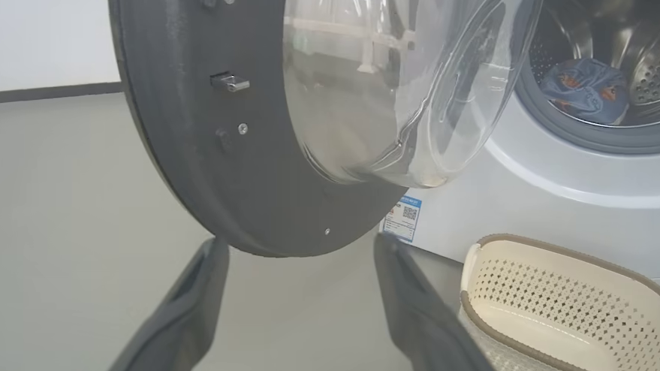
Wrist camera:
- What's the distance to pixel (66, 221) from the camera position in inches? Just the number.
= 29.6
- Less than 40 in from the camera: is that where pixel (577, 169) is? Yes or no?
= yes
- When you look at this picture and think about how far things are from the camera, which would you say is nearer, pixel (398, 13) or pixel (290, 297)?
= pixel (398, 13)
- Which one is deeper in the image, pixel (378, 62) or pixel (540, 205)?
= pixel (540, 205)
- In this picture, how far from the camera is pixel (551, 95) in inches? Just the number.
= 23.9
- Please determine how far apart pixel (577, 169) and pixel (290, 297) are. (Unit: inches) Just the number.
= 19.2
